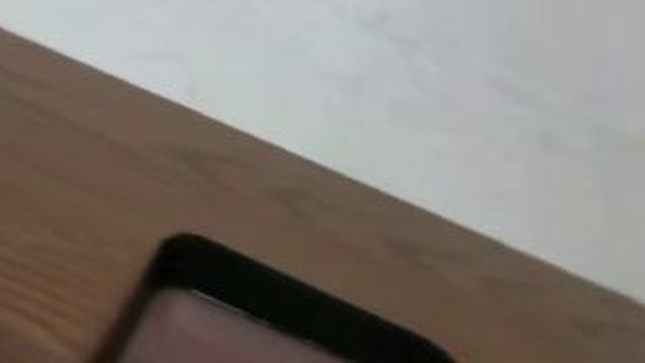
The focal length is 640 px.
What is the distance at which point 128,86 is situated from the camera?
0.59 m

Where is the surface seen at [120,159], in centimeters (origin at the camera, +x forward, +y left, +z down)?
(47.6, 15.6, -1.7)

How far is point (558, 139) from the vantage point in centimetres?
63.0

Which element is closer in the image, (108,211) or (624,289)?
(108,211)

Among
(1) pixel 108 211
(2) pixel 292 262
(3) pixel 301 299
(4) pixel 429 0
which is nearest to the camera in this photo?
(3) pixel 301 299

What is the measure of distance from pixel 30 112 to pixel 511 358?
0.41 meters

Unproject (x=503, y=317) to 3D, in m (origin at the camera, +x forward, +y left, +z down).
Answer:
(0.542, -0.149, 0.114)

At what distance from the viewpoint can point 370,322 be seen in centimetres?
36.9

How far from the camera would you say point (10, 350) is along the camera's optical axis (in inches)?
11.19

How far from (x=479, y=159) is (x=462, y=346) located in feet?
0.73

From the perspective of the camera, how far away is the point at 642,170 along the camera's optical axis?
2.120 feet

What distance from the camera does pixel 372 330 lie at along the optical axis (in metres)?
0.37

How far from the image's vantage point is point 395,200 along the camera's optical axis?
649 mm

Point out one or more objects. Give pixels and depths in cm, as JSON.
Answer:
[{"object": "plain pale wall", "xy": [511, 59], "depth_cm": 59.6}]

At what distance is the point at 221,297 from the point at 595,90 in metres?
0.42

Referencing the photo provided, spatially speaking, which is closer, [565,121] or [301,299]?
[301,299]

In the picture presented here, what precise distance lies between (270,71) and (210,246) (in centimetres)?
27.7

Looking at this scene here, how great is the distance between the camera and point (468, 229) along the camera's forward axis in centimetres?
67.2
